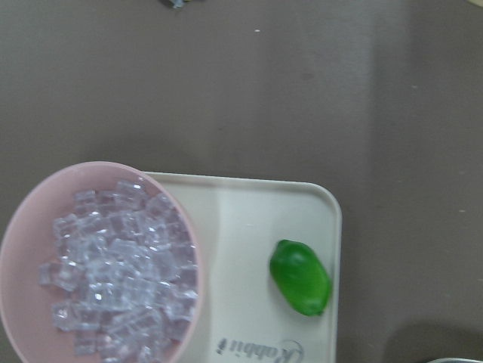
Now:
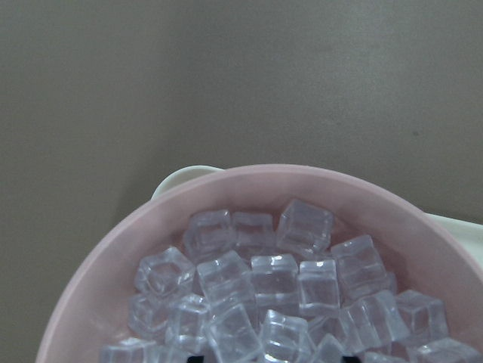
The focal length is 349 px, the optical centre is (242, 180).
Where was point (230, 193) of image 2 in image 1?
[81, 181]
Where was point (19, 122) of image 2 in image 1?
[6, 161]
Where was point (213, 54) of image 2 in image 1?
[103, 101]
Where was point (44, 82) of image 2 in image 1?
[16, 136]
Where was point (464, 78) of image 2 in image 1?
[248, 87]
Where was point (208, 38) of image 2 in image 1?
[99, 92]
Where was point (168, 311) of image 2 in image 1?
[67, 246]
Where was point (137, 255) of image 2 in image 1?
[47, 219]
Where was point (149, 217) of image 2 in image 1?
[37, 197]
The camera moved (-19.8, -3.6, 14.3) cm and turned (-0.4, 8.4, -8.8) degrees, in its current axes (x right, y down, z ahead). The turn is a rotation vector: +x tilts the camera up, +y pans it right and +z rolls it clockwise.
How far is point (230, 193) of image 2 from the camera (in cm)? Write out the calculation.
In image 1: (81, 181)
Lens distortion: small
With the camera's turn undone = (81, 181) rotated by (0.4, -8.4, 8.8) degrees = (16, 148)
Parallax in x = 16 - 230 = -214 px
Pixels from centre = 16 - 242 = -226 px
Depth = (focal length * move right - pixels from centre * move ahead) / parallax = (349 * (-19.8) - (-226) * 14.3) / (-214) = (-6910.2 - (-3231.8)) / (-214) = -3678.4 / (-214) = 17.2 cm
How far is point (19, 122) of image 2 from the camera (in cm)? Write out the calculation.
In image 1: (6, 161)
Lens distortion: small
With the camera's turn undone = (6, 161) rotated by (0.4, -8.4, 8.8) degrees = (-71, 112)
Parallax in x = -71 - 19 = -90 px
Pixels from centre = -71 - 242 = -313 px
Depth = (focal length * move right - pixels from centre * move ahead) / parallax = (349 * (-19.8) - (-313) * 14.3) / (-90) = (-6910.2 - (-4475.9)) / (-90) = -2434.3 / (-90) = 27.0 cm
